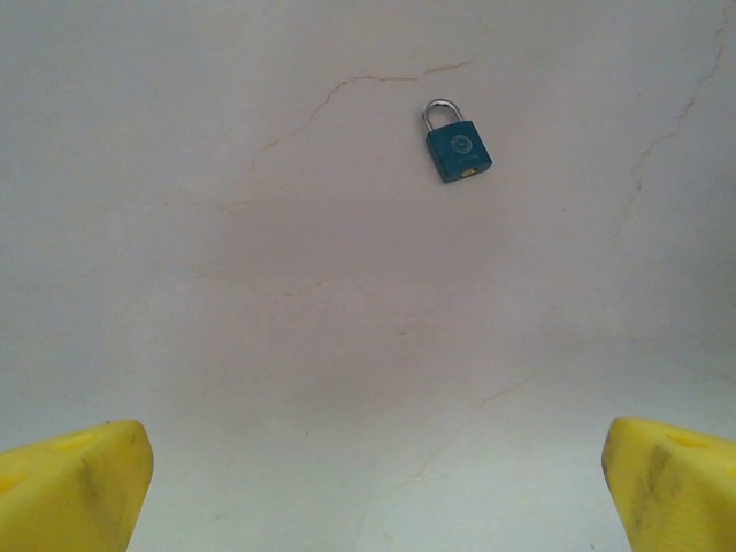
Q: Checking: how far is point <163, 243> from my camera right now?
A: Roughly 198 millimeters.
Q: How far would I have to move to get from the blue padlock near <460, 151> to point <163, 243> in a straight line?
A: Roughly 141 millimeters.
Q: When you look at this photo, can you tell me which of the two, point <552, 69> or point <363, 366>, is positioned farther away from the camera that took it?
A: Point <552, 69>.
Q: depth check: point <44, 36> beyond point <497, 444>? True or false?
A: True.
